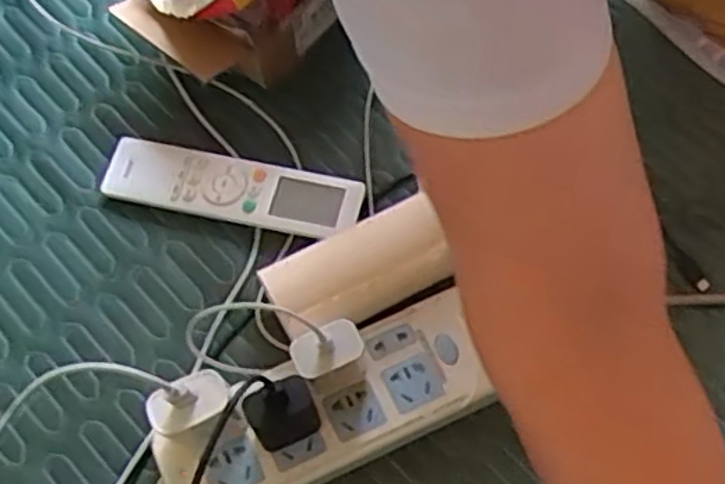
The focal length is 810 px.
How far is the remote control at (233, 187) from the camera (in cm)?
59.3
